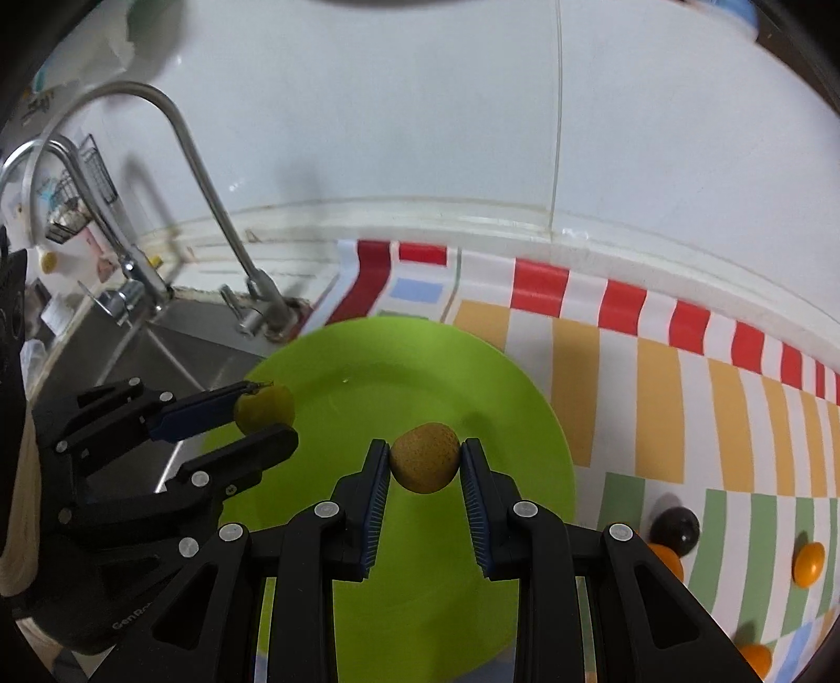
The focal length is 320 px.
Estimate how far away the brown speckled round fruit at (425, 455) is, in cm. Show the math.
True size: about 2.6 cm
Opposite edges: (425, 423), (425, 494)
Apparent size = 494 - 423 = 71 px
Distance = focal length * true size / apparent size = 320 * 2.6 / 71 = 11.7 cm
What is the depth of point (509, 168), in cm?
19.4
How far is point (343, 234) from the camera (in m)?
0.272
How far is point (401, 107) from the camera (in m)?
0.176
